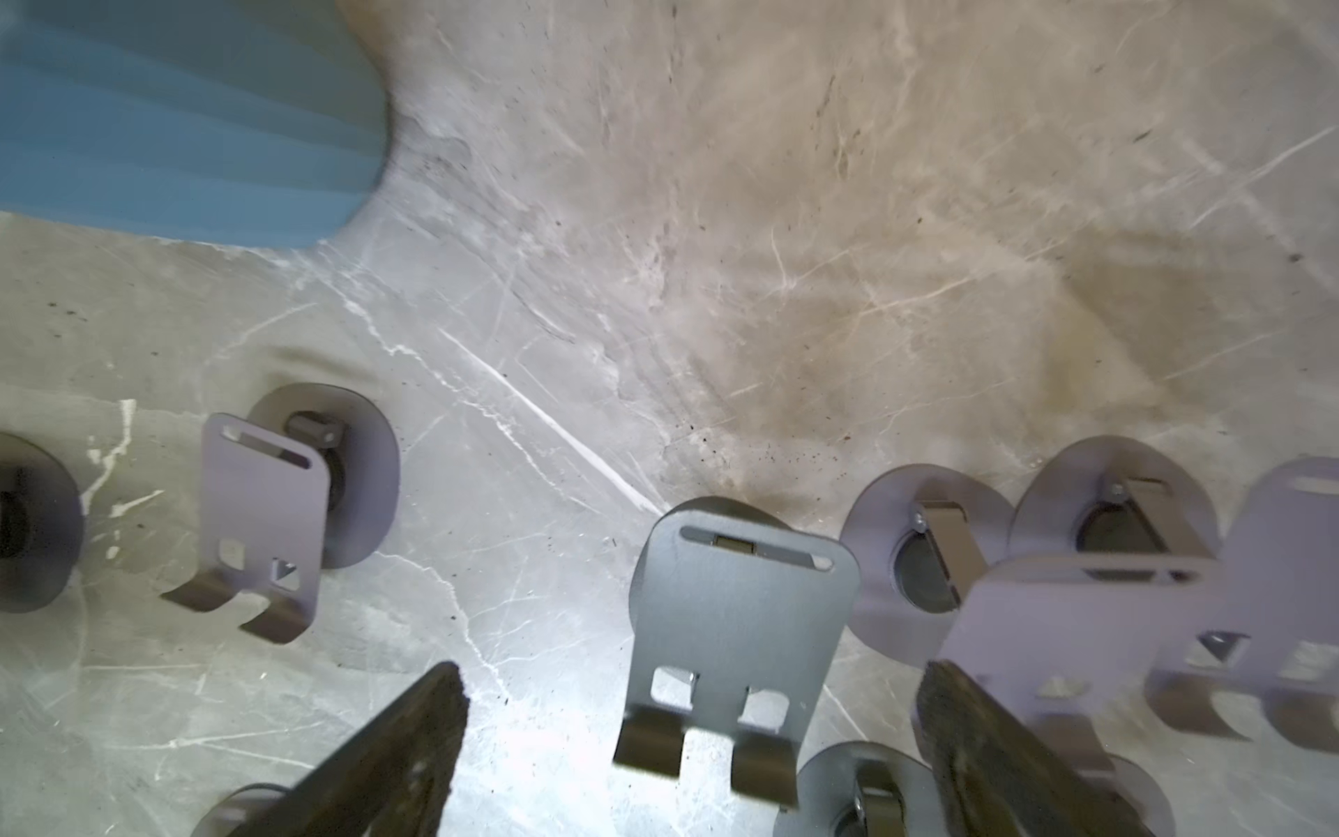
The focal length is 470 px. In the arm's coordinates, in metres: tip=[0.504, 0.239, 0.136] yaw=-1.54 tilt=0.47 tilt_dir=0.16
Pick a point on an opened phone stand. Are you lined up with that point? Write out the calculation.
Opened phone stand: pixel (739, 623)
Spot straight below the gripper: (696, 610)
Gap right in the image: about 0.012 m
Gap up in the image: about -0.003 m
Image right, in the arm's axes = (cos(yaw), sin(yaw)) = (cos(-1.54), sin(-1.54)) = (0.031, -1.000)
Image up, in the arm's axes = (-sin(yaw), cos(yaw)) = (1.000, 0.031)
Move = gap right * image right + gap up * image up = 0.012 * (0.031, -1.000) + (-0.003) * (1.000, 0.031) = (-0.003, -0.012) m
New position = tip + move = (0.504, 0.239) + (-0.003, -0.012) = (0.501, 0.227) m
Length of the move = sqrt((-0.003)^2 + (-0.012)^2) = 0.012 m
Lined up (within 0.02 m)? 0.012 < 0.02, so yes
